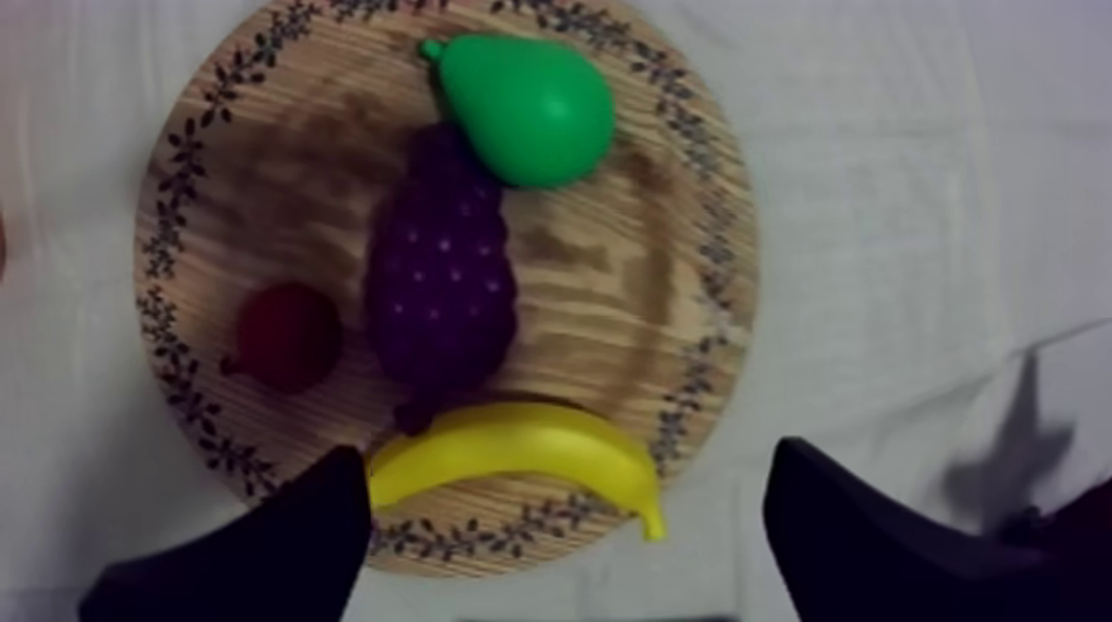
Q1. Along the camera axes (x right, y down, z forward), how far is the pear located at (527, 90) from the camera in each direction? Give signed values in mm.
A1. (-12, -93, 252)

